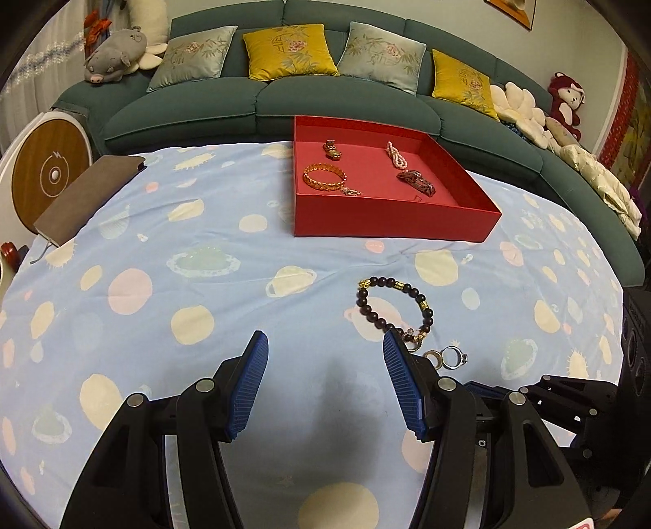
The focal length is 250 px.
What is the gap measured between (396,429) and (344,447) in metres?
0.04

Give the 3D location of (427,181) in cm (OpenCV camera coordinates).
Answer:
(14.4, -13.2, 32.4)

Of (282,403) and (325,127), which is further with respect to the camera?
(325,127)

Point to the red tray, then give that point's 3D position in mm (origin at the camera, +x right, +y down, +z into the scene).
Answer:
(391, 219), at (63, -52, 237)

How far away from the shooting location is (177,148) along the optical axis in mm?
353

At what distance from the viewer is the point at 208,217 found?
24.7 centimetres

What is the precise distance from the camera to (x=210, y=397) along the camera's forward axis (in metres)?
0.07

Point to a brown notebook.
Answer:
[90, 195]

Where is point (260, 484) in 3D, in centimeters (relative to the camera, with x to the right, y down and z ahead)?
(-4.1, 13.0, 11.2)

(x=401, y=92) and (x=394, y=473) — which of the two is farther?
(x=401, y=92)

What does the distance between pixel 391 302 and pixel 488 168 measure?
1.10 m

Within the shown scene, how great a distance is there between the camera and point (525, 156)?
0.84m

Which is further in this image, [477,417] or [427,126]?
[427,126]

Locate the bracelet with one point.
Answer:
[423,303]

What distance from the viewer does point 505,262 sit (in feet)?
0.86

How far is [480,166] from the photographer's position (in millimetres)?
909

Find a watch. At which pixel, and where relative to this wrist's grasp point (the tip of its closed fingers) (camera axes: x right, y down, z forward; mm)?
[417,182], offset (131, -166, 200)

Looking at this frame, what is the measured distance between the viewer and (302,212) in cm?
21.8

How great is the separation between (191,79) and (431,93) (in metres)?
1.26

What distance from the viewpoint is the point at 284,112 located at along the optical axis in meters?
0.73

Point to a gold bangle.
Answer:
[324, 178]

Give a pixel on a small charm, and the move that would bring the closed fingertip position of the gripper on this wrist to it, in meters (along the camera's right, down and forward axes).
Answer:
[332,149], offset (0.008, -0.227, 0.227)

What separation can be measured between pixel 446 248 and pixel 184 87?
1170mm
